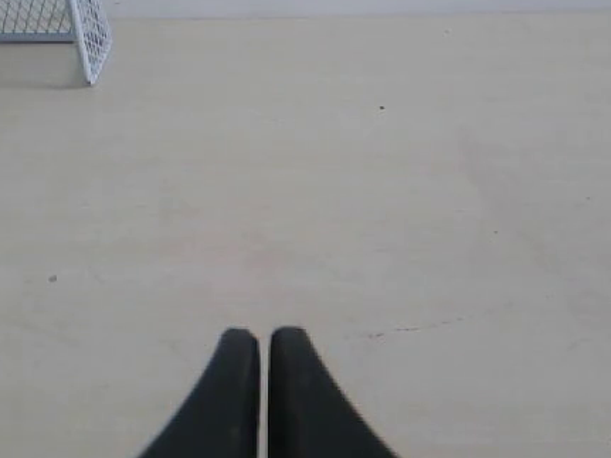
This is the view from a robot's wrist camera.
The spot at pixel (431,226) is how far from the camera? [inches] ~16.6 inches.
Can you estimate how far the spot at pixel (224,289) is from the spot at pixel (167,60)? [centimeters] ~30.2 centimeters.
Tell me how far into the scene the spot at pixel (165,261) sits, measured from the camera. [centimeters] ~39.6 centimeters.
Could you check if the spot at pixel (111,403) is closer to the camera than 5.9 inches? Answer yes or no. No.
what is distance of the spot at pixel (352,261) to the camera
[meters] ~0.396 meters.
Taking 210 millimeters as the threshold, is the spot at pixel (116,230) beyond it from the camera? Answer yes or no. Yes.
